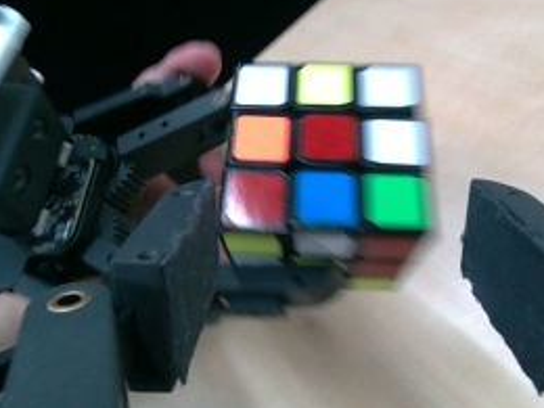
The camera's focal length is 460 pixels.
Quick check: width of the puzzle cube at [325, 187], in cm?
5.5 centimeters.
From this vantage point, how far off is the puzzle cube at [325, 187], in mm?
124 millimeters.
